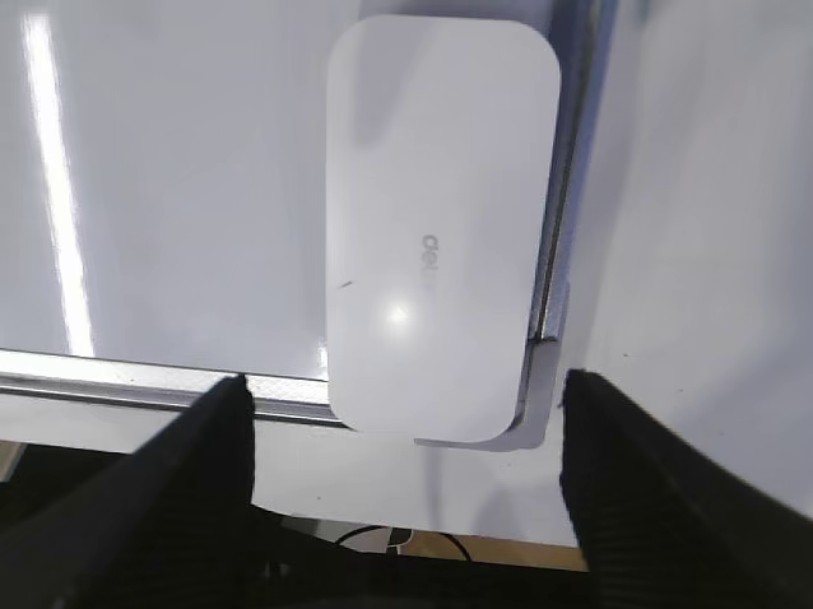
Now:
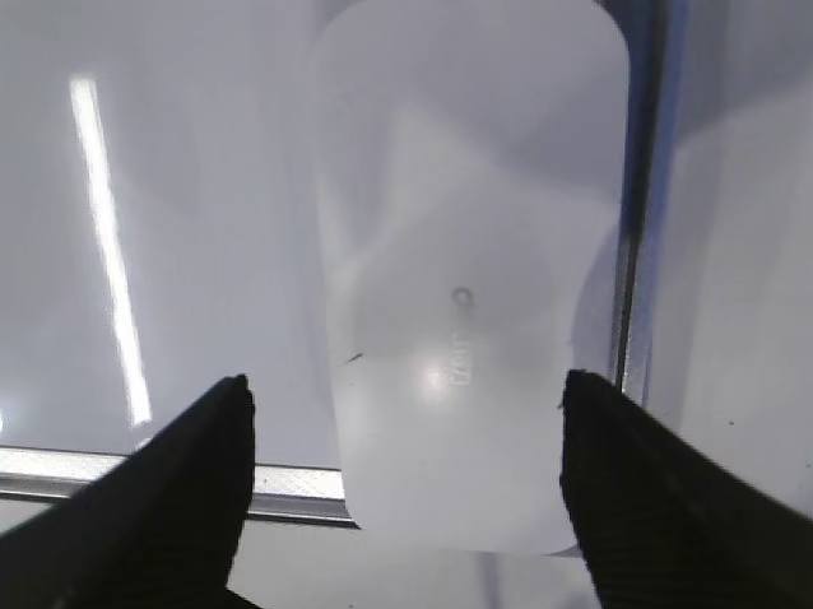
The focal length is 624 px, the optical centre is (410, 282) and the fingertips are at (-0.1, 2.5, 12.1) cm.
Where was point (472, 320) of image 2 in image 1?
[437, 261]
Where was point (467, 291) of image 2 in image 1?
[435, 238]
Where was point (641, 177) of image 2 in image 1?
[568, 162]
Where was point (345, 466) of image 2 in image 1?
[332, 378]
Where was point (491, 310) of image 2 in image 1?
[453, 255]
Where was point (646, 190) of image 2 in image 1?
[570, 171]
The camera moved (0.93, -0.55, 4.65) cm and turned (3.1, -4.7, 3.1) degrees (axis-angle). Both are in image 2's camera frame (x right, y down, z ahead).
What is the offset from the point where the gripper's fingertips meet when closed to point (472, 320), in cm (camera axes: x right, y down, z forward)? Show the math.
In image 1: (437, 261)
Lens distortion: small
With the camera's turn undone = (437, 261) rotated by (-3.1, 4.7, -3.1) degrees = (488, 292)
Shift in y = 292 - 320 = -28 px
Pixels from centre = 292 - 282 = 10 px
Depth = (focal length · move down - pixels from centre · move ahead) / shift = (624 · (-0.55) - 10 · 4.65) / (-28) = (-343.2 - 46.5) / (-28) = -389.7 / (-28) = 13.9 cm
Right of the camera = (x - centre x) · depth / focal length = (472 - 410) · 13.9 / 624 = 1.4 cm
Down from the camera = (y - centre y) · depth / focal length = (320 - 282) · 13.9 / 624 = 0.8 cm
From the fingertips = (right, down, depth) - fingertips = (1.4, 0.8, 13.9) - (-0.1, 2.5, 12.1) = (1.5, -1.7, 1.8) cm
Between the fingers? no
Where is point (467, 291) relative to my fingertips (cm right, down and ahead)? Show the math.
In image 1: (435, 238)
Lens distortion: small
With the camera's turn undone = (435, 238) rotated by (-3.1, 4.7, -3.1) degrees = (485, 269)
Shift in y = 269 - 291 = -22 px
Pixels from centre = 269 - 282 = -13 px
Depth = (focal length · move down - pixels from centre · move ahead) / shift = (624 · (-0.55) - (-13) · 4.65) / (-22) = (-343.2 - (-60.45)) / (-22) = -282.75 / (-22) = 12.9 cm
Right of the camera = (x - centre x) · depth / focal length = (467 - 410) · 12.9 / 624 = 1.2 cm
Down from the camera = (y - centre y) · depth / focal length = (291 - 282) · 12.9 / 624 = 0.2 cm
From the fingertips = (right, down, depth) - fingertips = (1.2, 0.2, 12.9) - (-0.1, 2.5, 12.1) = (1.3, -2.3, 0.8) cm
Between the fingers? no
